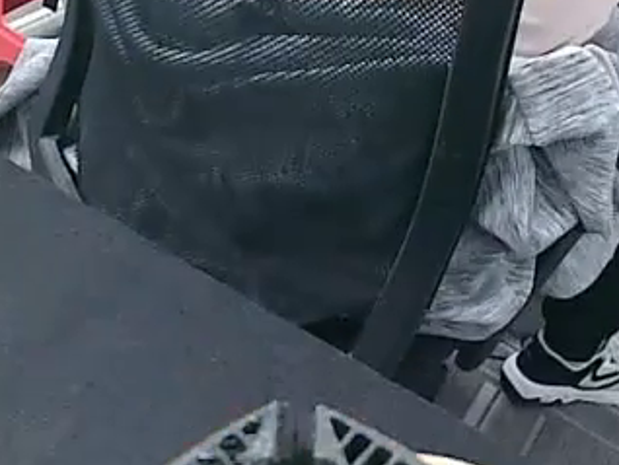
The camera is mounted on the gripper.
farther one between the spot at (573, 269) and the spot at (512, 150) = The spot at (573, 269)
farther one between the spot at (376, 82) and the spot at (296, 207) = The spot at (296, 207)
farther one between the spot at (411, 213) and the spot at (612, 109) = The spot at (411, 213)
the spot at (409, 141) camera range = 65.1 cm
